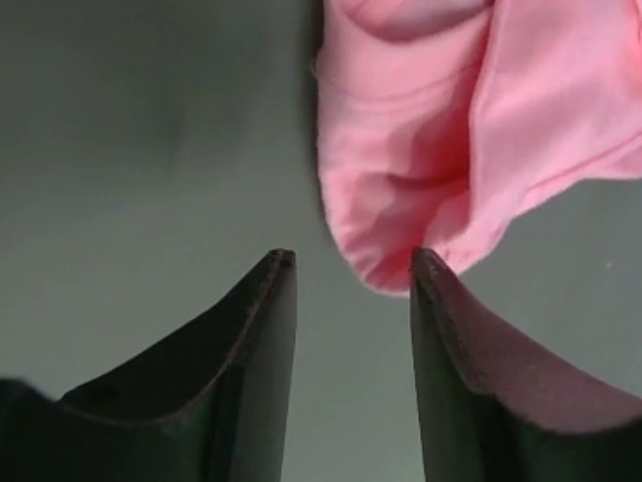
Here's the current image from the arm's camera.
Input: I want to know how far the surface at (99, 282) is from the camera. Measure in inches.
Output: 6.7
Input: What's the z-distance of the surface at (602, 7) from the camera, in inches?
Output: 7.3
Input: Range to the surface at (505, 67), in inches?
Output: 6.9
Input: Given 5 in, is the surface at (597, 391) nearer the camera than that? Return a boolean.
Output: true
Input: At what distance from the camera does the surface at (136, 148) appear, in inches?
Output: 5.9
Input: The surface at (136, 148) from the surface at (505, 67), distance, in inches?
Output: 3.8
Input: i need the depth for the surface at (546, 173)
Measure in inches.
Output: 8.2
